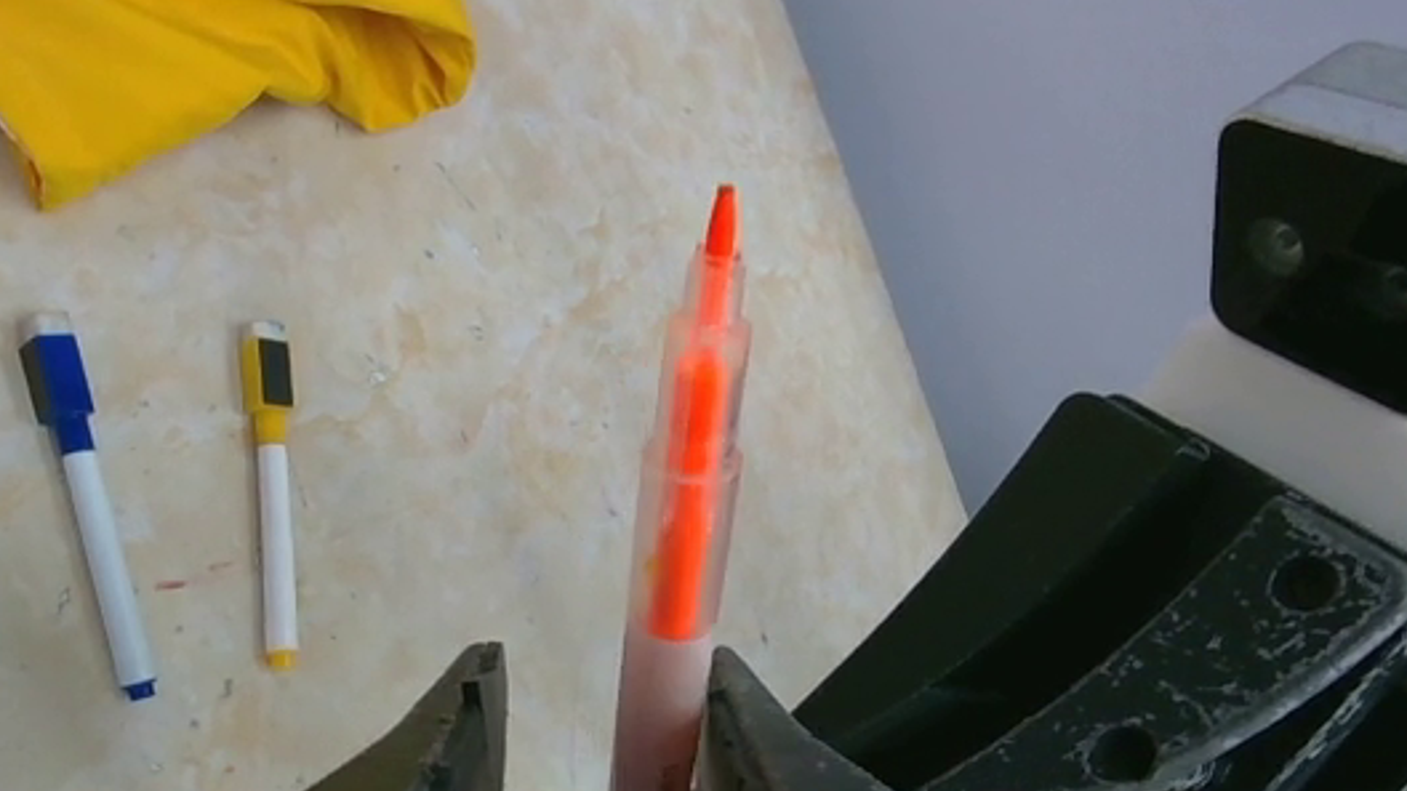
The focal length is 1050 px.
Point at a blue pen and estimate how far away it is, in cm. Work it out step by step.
Position in the image: (54, 366)
Opposite edges: (39, 316), (143, 696)
Size in the image = sqrt((143 - 39)**2 + (696 - 316)**2) = 394 px
Physical size ~ 11.1 cm
Distance = focal length * physical size / size in the image = 1050 * 11.1 / 394 = 29.6 cm
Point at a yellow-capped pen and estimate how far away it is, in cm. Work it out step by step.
Position in the image: (267, 371)
Opposite edges: (262, 322), (291, 667)
Size in the image = sqrt((291 - 262)**2 + (667 - 322)**2) = 346 px
Physical size ~ 11.2 cm
Distance = focal length * physical size / size in the image = 1050 * 11.2 / 346 = 34.0 cm
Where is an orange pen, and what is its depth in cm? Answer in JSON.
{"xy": [651, 789], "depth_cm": 12.8}
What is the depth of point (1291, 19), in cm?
58.1
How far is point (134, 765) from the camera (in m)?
0.291
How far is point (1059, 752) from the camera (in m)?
0.142
